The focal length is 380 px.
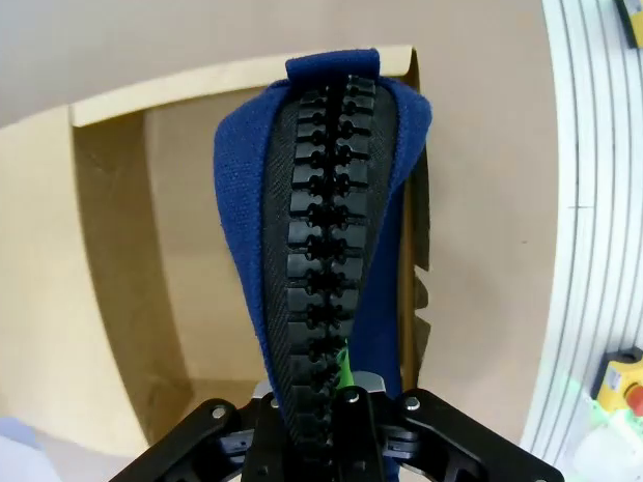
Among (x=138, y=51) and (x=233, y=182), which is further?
(x=138, y=51)

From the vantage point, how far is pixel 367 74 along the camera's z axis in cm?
10.0

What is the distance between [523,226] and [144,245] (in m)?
0.275

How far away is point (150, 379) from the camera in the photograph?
0.771ft

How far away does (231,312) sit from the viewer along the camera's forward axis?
28.1 centimetres

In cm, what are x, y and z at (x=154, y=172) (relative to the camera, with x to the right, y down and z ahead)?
(-12.4, -5.1, 25.6)

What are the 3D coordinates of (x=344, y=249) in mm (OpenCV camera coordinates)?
(5, 2, 77)

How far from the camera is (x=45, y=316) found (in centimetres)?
20.0

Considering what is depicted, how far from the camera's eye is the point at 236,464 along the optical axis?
9.7 cm

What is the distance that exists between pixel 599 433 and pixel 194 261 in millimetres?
633

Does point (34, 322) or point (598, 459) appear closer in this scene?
point (34, 322)

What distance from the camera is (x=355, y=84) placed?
3.57 inches

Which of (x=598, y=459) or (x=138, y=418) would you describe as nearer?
(x=138, y=418)

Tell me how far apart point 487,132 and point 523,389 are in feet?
0.734

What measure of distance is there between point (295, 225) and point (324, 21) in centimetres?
21.0

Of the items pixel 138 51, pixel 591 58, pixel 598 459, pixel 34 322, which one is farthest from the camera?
pixel 598 459

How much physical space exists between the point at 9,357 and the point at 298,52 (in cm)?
32.4

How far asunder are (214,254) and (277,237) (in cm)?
20.4

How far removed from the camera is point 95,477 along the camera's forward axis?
359mm

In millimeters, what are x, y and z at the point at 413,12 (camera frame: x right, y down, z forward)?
(63, -158, 222)

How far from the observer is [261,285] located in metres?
0.081

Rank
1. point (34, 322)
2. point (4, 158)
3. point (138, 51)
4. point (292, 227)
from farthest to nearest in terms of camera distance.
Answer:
point (138, 51) → point (34, 322) → point (4, 158) → point (292, 227)

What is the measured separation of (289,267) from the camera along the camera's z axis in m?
0.077
